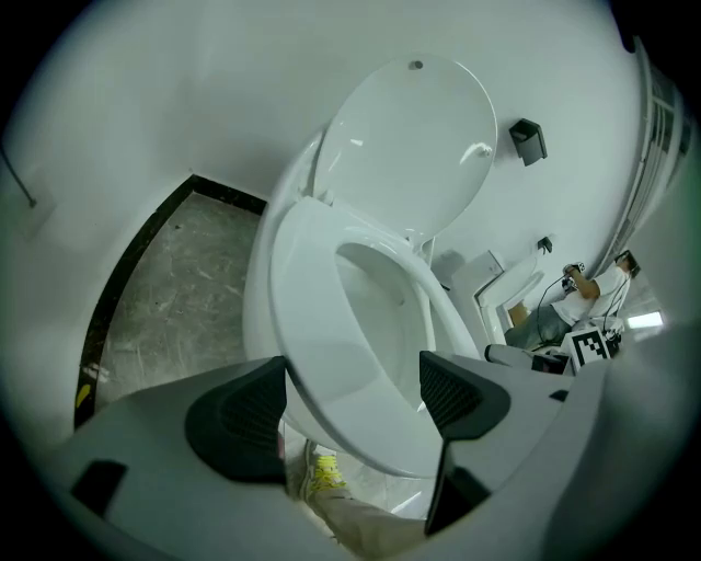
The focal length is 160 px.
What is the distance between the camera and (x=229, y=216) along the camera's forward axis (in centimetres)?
61.9

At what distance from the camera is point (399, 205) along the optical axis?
0.351 metres

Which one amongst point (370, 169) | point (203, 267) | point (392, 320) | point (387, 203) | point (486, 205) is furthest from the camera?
point (486, 205)

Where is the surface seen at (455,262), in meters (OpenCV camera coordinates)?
(0.754, -0.110, 1.101)

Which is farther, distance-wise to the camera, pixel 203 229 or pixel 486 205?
pixel 486 205

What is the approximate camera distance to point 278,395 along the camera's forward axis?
0.097 m

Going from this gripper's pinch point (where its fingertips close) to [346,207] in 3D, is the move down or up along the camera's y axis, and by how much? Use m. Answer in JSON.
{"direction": "up", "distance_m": 0.192}

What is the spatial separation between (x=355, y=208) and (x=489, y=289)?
88.7 cm

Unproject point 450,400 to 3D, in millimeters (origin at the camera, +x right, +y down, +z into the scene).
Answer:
(57, 72, 75)

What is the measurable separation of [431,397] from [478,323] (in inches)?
35.35

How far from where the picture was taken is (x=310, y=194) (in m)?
0.283

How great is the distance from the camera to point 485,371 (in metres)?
0.068

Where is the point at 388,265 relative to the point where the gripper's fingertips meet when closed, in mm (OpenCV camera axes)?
(74, -80, 263)

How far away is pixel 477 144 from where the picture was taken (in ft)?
0.834

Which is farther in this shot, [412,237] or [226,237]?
[226,237]

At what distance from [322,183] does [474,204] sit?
827 mm

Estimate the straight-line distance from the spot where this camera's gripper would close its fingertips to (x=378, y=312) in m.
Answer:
0.308

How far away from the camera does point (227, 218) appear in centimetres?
60.9

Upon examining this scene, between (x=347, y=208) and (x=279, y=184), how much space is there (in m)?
0.137

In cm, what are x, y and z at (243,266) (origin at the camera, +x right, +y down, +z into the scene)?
(-41.5, -4.1, 56.9)

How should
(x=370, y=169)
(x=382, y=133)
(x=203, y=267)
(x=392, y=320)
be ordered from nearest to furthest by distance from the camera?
(x=382, y=133), (x=370, y=169), (x=392, y=320), (x=203, y=267)

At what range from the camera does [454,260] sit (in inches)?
42.57

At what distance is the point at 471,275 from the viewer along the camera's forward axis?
2.764 feet

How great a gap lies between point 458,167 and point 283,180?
1.198 feet

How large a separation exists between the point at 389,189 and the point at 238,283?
57.0 centimetres

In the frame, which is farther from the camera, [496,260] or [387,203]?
[496,260]

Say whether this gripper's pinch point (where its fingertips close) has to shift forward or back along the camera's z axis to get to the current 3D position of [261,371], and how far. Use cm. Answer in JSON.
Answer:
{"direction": "back", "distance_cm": 2.7}
